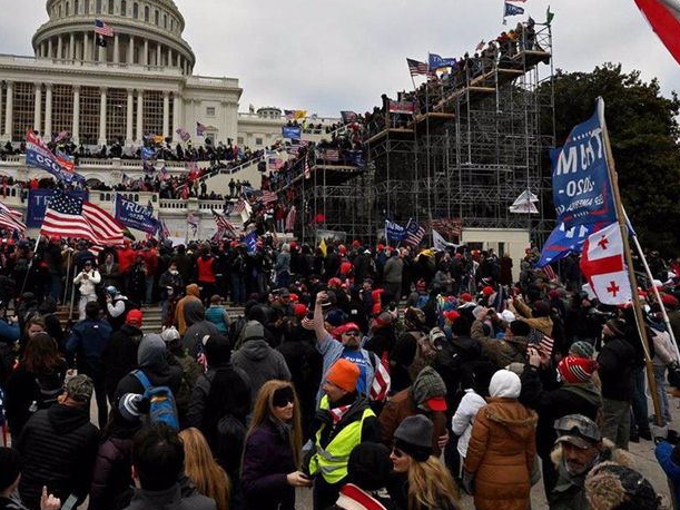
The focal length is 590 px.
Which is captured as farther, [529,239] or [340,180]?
[340,180]

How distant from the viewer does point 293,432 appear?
14.7ft

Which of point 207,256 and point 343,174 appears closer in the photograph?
point 207,256

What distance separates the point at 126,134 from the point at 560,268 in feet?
175

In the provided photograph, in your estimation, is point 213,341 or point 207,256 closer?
point 213,341

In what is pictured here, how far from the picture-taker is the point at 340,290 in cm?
867

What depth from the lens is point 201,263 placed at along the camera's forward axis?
1238 cm

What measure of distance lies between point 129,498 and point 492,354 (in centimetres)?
381

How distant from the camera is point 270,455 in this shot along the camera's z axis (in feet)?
11.4

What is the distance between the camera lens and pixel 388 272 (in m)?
13.7

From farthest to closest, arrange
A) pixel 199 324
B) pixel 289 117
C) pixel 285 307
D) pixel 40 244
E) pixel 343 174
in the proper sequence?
pixel 289 117 > pixel 343 174 > pixel 40 244 > pixel 285 307 > pixel 199 324

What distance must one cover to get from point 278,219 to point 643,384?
21840mm

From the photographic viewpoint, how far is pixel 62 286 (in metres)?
12.3

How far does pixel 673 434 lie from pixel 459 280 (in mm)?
12305

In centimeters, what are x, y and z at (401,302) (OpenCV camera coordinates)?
(131, 104, 1377)

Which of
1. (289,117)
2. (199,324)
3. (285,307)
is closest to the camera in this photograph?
(199,324)

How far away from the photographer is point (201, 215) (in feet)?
96.3

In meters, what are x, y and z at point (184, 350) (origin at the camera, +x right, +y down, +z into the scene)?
(-1.56, 0.93, 5.76)

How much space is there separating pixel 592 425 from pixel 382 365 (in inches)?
92.9

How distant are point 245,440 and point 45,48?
77578mm

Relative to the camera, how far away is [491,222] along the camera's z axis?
27.2m

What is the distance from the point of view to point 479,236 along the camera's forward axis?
25.8m

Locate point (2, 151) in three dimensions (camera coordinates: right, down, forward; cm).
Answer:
(-2400, -730, 3918)
